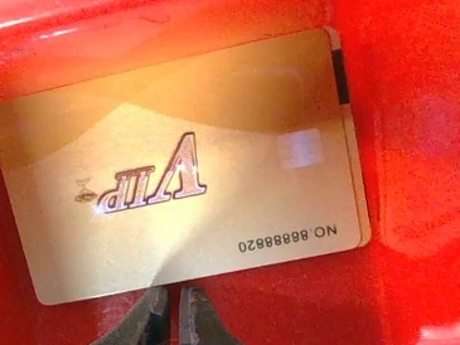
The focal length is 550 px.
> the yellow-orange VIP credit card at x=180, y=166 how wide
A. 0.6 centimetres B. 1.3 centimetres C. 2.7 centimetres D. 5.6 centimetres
D
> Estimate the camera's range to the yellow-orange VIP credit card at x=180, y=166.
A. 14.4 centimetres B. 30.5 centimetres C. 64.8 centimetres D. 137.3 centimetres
A
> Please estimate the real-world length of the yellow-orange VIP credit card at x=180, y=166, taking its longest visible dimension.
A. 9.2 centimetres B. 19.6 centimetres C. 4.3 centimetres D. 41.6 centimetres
A
